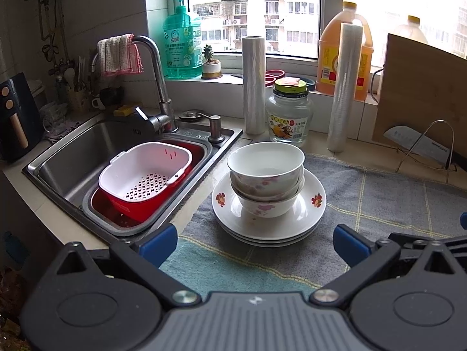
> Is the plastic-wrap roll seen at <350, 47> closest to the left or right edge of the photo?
Right
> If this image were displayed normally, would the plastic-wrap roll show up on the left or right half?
Right
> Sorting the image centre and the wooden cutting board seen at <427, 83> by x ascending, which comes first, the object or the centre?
The centre
